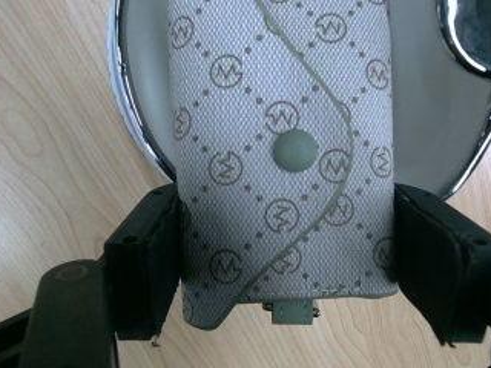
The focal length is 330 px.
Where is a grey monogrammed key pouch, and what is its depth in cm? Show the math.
Pixel: (281, 154)
Edge pixels: (177, 165), (392, 159)
Size in pixels = sqrt((392 - 177)^2 + (165 - 159)^2) = 215 px
Real size ≈ 5.2 cm
Distance from the camera = focal length * real size / size in pixels = 330 * 5.2 / 215 = 8.0 cm
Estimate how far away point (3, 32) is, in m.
0.15
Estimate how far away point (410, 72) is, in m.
0.11
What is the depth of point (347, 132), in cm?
7.6
